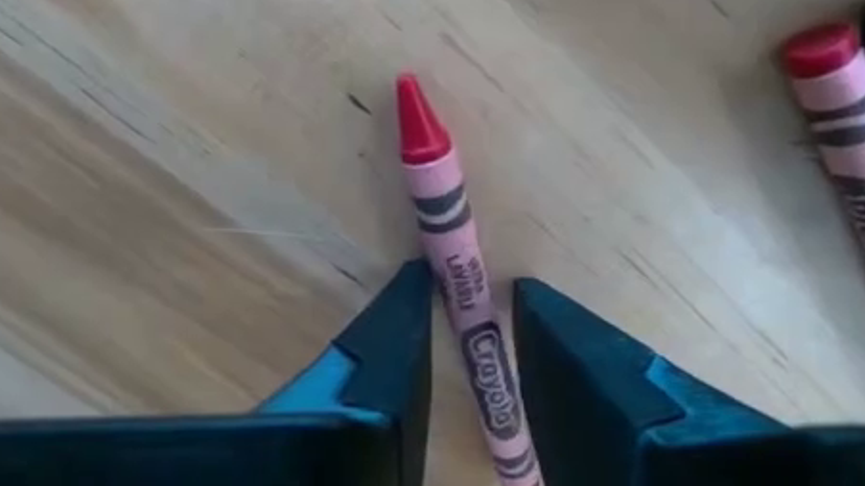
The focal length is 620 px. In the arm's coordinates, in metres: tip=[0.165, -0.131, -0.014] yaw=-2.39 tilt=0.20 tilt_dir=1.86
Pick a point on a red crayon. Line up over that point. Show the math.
Red crayon: pixel (447, 231)
Spot straight below the gripper: (489, 298)
Gap right in the image ~ -0.007 m
Gap up in the image ~ 0.017 m
Image right, in the arm's axes = (cos(yaw), sin(yaw)) = (cos(-2.39), sin(-2.39)) = (-0.731, -0.683)
Image up, in the arm's axes = (-sin(yaw), cos(yaw)) = (0.683, -0.731)
Move = gap right * image right + gap up * image up = -0.007 * (-0.731, -0.683) + 0.017 * (0.683, -0.731) = (0.017, -0.008) m
Goal = tip + move = (0.165, -0.131) + (0.017, -0.008) = (0.182, -0.139) m
Distance to move = sqrt(0.017**2 + (-0.008)**2) = 0.019 m
Lined up before moving (within 0.02 m)? 0.019 < 0.02, so yes
